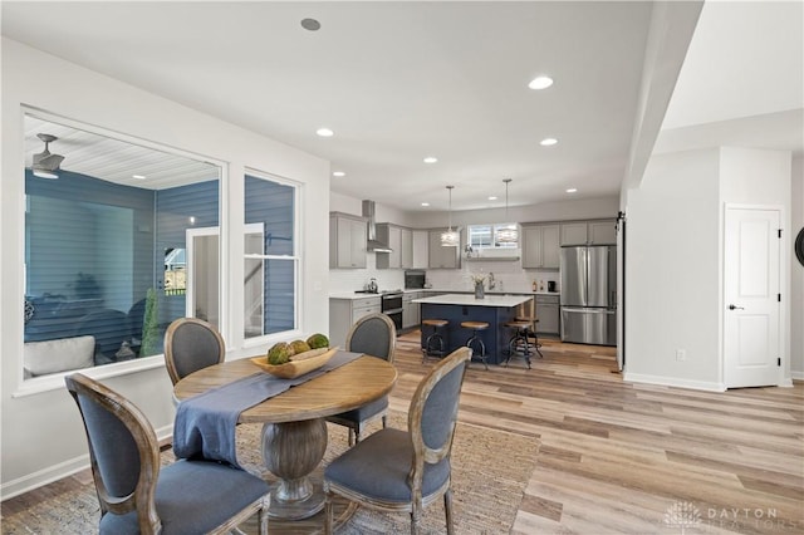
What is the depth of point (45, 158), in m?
2.548
